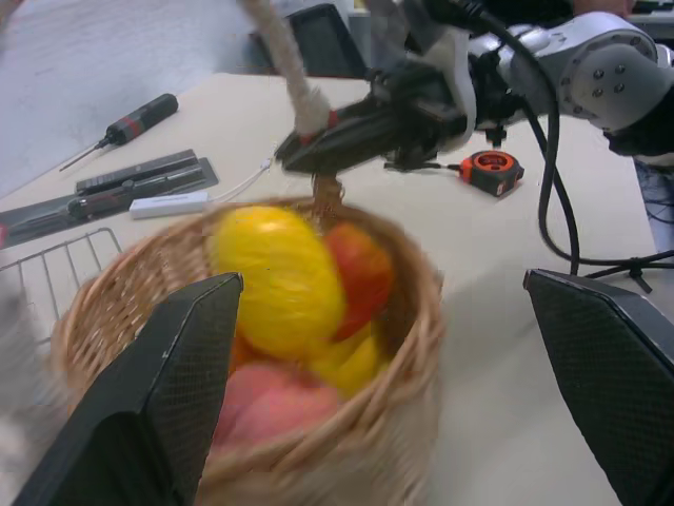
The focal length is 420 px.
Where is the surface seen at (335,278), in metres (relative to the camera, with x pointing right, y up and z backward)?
(-0.001, -0.013, -0.226)

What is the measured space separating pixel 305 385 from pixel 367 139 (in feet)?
0.445

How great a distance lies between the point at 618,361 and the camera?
6.8 centimetres

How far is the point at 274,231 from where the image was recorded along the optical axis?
213mm

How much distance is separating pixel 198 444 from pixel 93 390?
20mm

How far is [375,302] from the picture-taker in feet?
0.778

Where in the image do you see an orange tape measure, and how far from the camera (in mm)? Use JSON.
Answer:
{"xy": [494, 172], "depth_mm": 463}

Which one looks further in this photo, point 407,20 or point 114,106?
point 114,106

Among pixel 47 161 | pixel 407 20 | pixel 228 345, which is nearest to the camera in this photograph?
pixel 228 345

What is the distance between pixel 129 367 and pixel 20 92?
0.703 m

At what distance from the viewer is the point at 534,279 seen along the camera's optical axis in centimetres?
10.0

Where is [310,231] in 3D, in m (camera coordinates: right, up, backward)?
(-0.015, 0.013, -0.228)

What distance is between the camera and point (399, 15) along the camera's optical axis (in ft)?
0.690

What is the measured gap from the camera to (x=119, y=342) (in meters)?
0.260

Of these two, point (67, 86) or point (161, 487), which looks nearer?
point (161, 487)

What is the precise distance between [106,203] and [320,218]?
39.8 centimetres

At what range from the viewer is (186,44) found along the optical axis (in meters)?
0.803

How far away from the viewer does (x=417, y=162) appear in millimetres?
256
